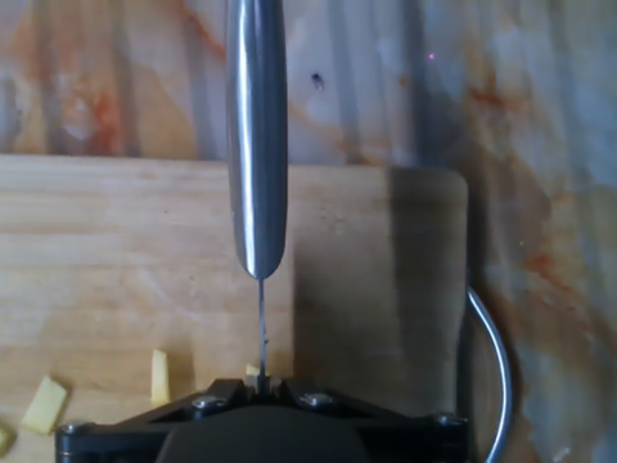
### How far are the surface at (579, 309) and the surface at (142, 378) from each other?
Approximately 9.2 in.

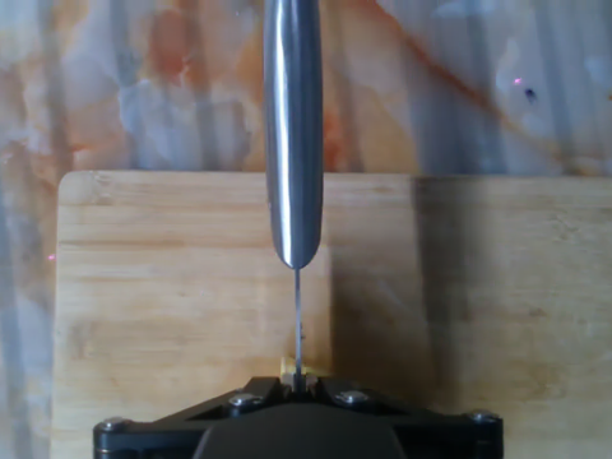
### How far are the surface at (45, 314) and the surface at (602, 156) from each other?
Approximately 12.6 in.

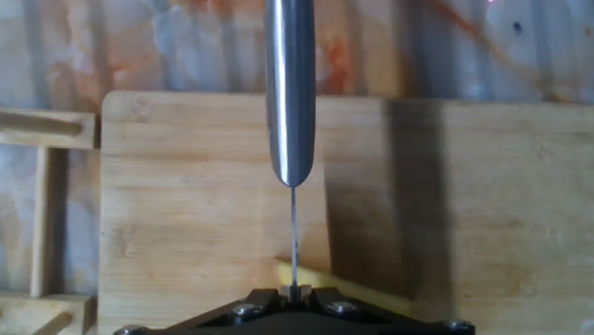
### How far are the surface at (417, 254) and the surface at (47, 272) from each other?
Approximately 9.0 in.

